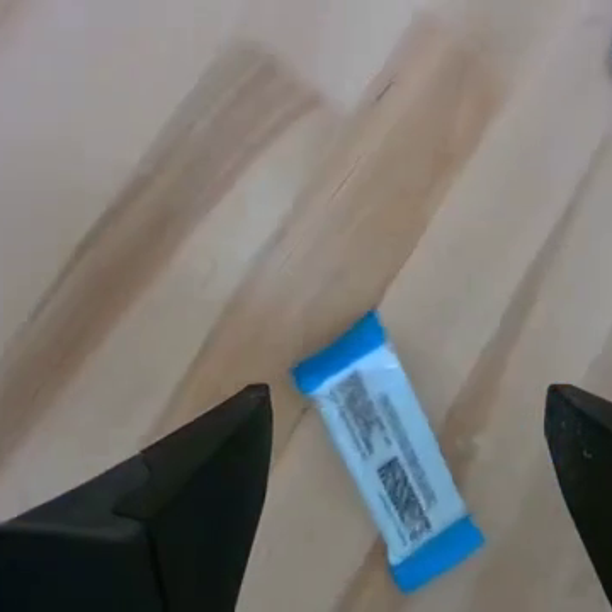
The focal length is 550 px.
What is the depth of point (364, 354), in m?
0.177
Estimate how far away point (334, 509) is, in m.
0.187
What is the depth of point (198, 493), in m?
0.070
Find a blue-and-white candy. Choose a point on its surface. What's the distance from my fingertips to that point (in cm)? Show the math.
Where the fingertips would meet: pixel (412, 407), depth ≈ 11.0 cm
Blue-and-white candy: pixel (383, 456), depth ≈ 18.4 cm
Ahead = object depth - fingertip depth = 18.4 - 11.0 = 7.4 cm
Right of the fingertips ≈ -0.3 cm
Down from the fingertips ≈ 2.9 cm
Straight-line distance = √(ahead² + right² + down²) = √(7.4² + (-0.3)² + 2.9²) = 8.0 cm
